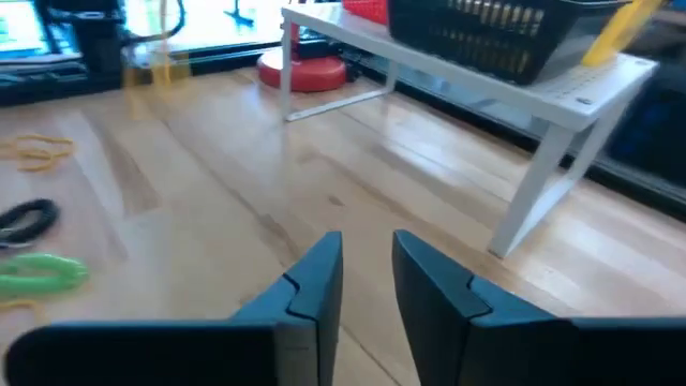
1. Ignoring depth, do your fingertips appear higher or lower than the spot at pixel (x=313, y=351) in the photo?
Higher
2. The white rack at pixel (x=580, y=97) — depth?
229 millimetres
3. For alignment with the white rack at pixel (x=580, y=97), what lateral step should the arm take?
Right by 147 millimetres
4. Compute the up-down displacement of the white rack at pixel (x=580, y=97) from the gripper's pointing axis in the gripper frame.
Up by 34 millimetres
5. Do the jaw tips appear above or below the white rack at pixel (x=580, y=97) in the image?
Below
